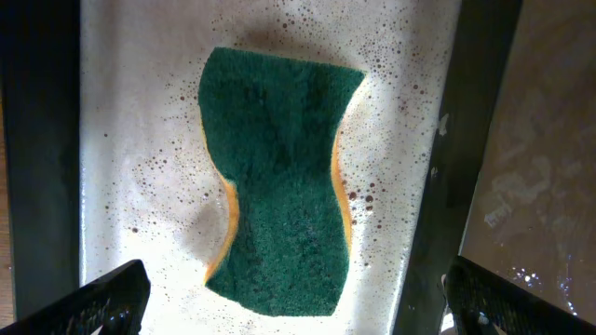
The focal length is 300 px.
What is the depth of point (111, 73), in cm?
14.4
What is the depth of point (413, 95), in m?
0.146
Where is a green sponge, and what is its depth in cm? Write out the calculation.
Pixel: (278, 186)
Edge pixels: (263, 314), (283, 58)
Apparent size = √((283 − 263)² + (314 − 58)²) = 257 px
True size ≈ 11.1 cm
Distance from the camera = focal length × true size / apparent size = 300 × 11.1 / 257 = 13.0 cm
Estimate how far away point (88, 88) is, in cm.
14.5
